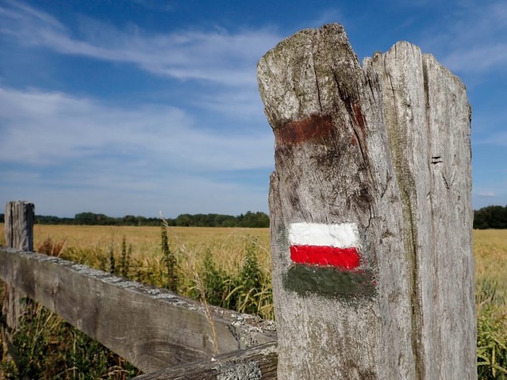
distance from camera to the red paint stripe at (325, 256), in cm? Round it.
79 centimetres.
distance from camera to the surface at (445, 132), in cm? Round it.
91 centimetres.
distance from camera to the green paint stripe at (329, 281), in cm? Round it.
79 centimetres.
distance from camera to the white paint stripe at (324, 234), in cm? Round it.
79 centimetres.
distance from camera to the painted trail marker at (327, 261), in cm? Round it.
79 centimetres.
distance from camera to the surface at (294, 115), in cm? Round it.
80 centimetres.
